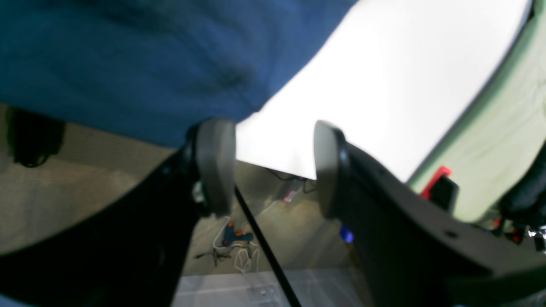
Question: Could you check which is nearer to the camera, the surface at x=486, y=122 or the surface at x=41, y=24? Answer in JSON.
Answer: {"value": "surface at x=41, y=24"}

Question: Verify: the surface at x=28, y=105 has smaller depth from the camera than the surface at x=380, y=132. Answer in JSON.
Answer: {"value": true}

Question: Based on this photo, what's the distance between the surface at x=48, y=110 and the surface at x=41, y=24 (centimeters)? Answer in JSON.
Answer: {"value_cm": 3.3}

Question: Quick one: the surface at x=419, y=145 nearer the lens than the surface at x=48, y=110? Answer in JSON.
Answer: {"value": false}

